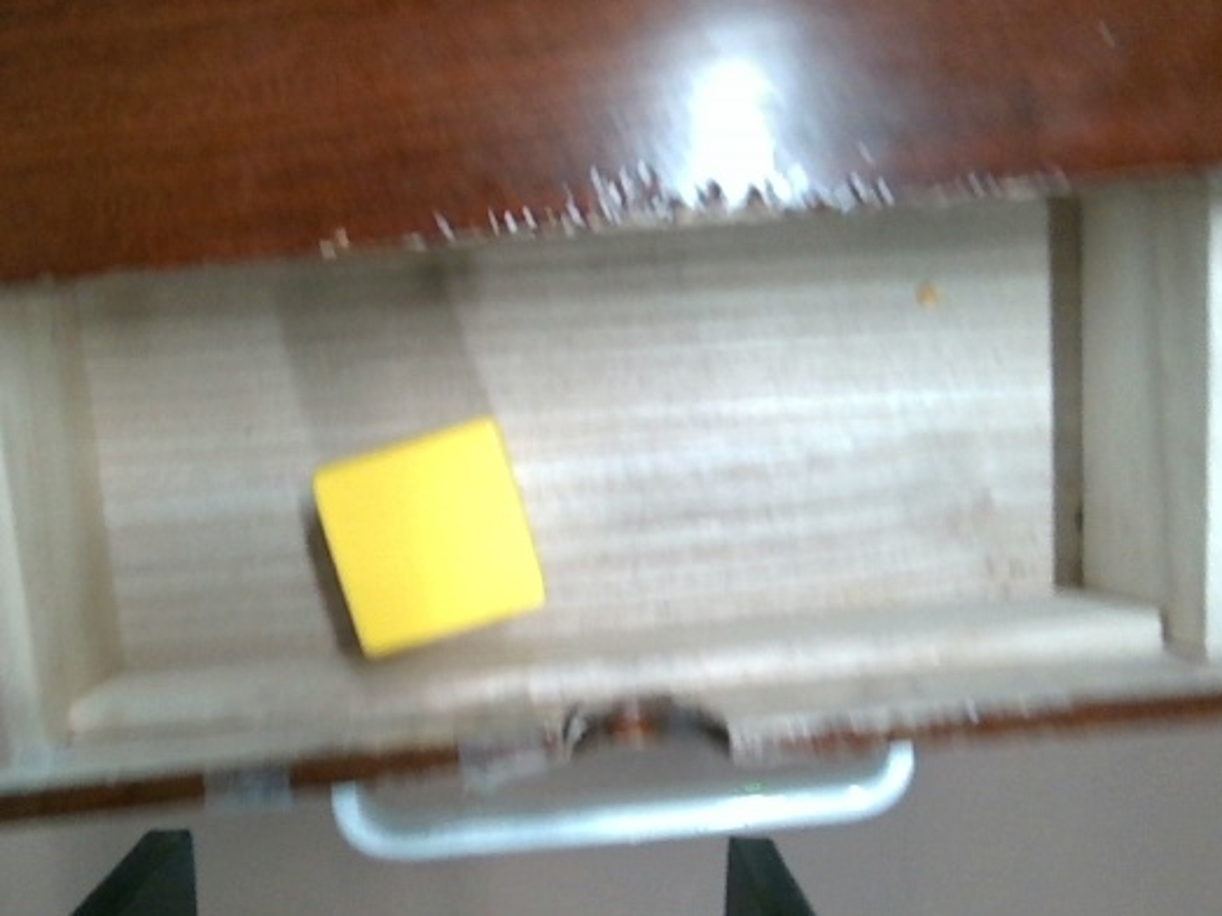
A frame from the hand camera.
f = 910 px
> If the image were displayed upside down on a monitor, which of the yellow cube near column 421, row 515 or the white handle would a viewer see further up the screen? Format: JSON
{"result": "the white handle"}
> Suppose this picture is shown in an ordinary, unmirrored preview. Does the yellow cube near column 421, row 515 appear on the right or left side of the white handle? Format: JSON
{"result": "left"}
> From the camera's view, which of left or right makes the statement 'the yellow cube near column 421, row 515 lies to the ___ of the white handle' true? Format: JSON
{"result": "left"}
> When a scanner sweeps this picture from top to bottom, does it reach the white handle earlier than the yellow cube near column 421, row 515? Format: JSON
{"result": "no"}
